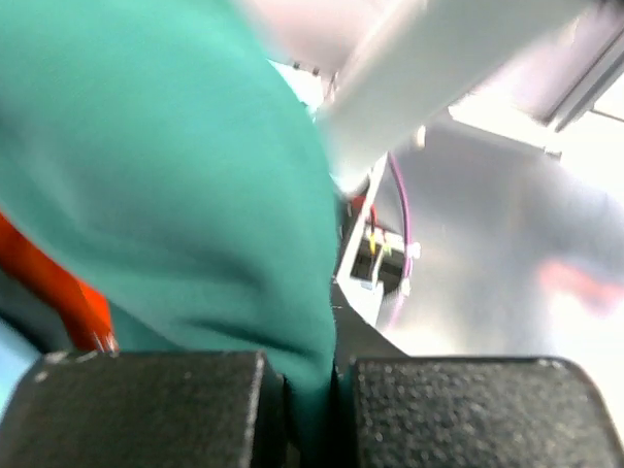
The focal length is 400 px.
Range to the surface at (447, 322)? Answer in cm.

40.5 centimetres.

Could you estimate how far the teal fabric at (172, 161) is from the camera? Answer in cm.

6.4 centimetres.

Estimate how far the teal fabric at (172, 161) lies from the surface at (447, 322) in the physical scene. Answer in cm.

38.9 centimetres.

